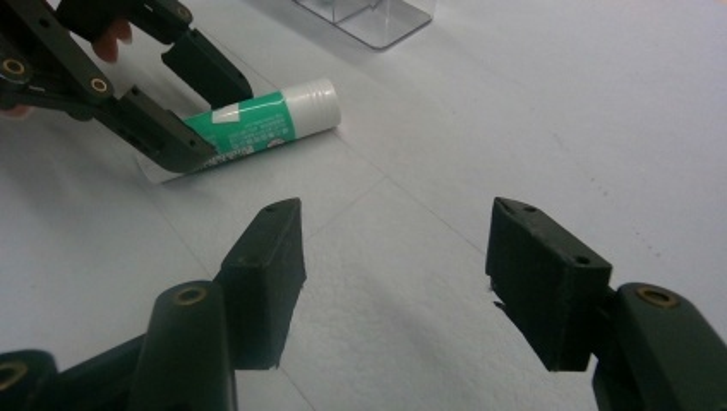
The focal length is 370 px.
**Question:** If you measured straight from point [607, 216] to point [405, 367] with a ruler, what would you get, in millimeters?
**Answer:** approximately 120 millimetres

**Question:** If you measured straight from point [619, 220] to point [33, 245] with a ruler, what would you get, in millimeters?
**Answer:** approximately 267 millimetres

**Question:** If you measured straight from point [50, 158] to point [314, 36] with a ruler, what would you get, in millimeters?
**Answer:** approximately 167 millimetres

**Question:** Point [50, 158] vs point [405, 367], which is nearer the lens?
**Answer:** point [405, 367]

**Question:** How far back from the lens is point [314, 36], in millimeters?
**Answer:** approximately 249 millimetres

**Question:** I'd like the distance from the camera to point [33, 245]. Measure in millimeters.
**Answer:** approximately 163 millimetres

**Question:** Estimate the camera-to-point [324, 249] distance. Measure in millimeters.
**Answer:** approximately 164 millimetres

